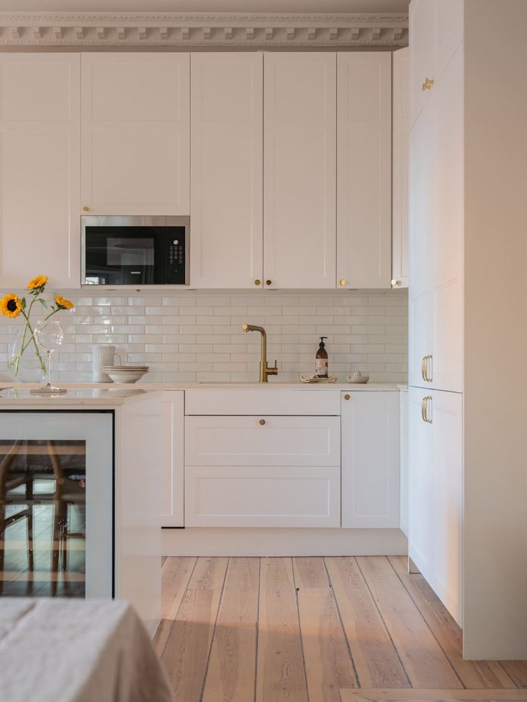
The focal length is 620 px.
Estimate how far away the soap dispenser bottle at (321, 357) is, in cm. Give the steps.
Opposite edges: (322, 336), (322, 377)
Real size ≈ 24.4 cm
Apparent size = 377 - 336 = 41 px
Depth = focal length × real size / apparent size = 620 × 24.4 / 41 = 369.0 cm
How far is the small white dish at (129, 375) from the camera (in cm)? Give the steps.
Opposite edges: (103, 371), (148, 371)
Real size ≈ 25.6 cm
Apparent size = 148 - 103 = 45 px
Depth = focal length × real size / apparent size = 620 × 25.6 / 45 = 352.7 cm
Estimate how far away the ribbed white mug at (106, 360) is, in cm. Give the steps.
Opposite edges: (104, 344), (104, 382)
Real size ≈ 23.0 cm
Apparent size = 382 - 344 = 38 px
Depth = focal length × real size / apparent size = 620 × 23.0 / 38 = 375.3 cm
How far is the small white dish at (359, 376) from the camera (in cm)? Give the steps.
Opposite edges: (347, 377), (369, 377)
Real size ≈ 12.6 cm
Apparent size = 369 - 347 = 22 px
Depth = focal length × real size / apparent size = 620 × 12.6 / 22 = 355.1 cm
